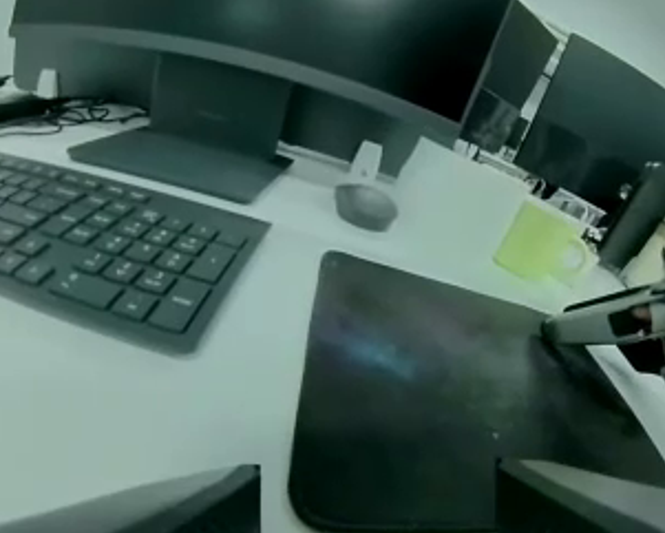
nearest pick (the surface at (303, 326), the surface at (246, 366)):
surface at (246, 366)
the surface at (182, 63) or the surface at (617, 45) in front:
surface at (182, 63)
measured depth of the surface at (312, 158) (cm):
54.4
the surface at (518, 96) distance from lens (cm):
75.0
